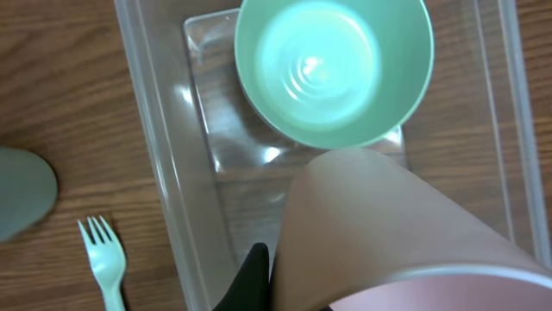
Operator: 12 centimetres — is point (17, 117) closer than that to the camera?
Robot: No.
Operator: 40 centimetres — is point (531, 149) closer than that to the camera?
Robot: Yes.
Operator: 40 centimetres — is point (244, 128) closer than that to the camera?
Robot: Yes.
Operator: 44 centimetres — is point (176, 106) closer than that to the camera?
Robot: Yes.
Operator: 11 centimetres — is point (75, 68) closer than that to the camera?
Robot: No.
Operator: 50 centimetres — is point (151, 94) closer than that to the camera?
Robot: Yes.
